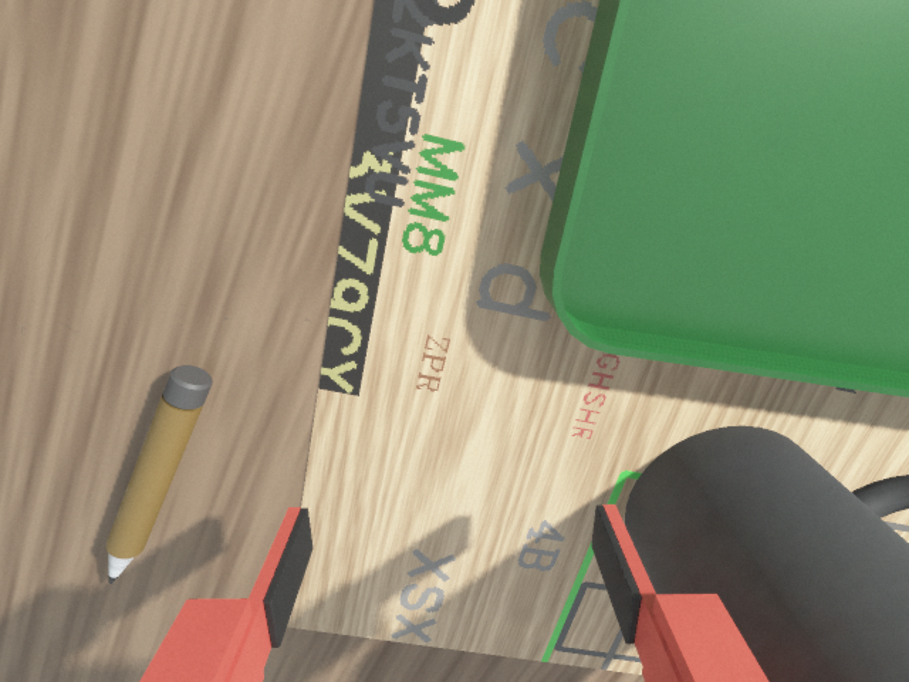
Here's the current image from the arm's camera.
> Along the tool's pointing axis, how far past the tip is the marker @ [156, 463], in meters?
0.019 meters.
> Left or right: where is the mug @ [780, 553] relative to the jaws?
Right.
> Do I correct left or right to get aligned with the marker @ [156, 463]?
Left.
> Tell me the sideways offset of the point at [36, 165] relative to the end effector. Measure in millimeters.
113 millimeters to the left.
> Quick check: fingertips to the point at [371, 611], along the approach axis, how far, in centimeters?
3.4 centimeters.
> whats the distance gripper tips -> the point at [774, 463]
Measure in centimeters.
10.0 centimeters.
